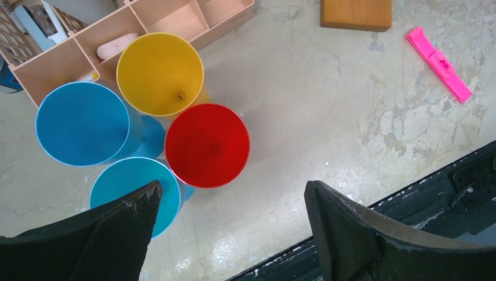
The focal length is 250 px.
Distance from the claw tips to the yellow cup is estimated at 22.0 cm.
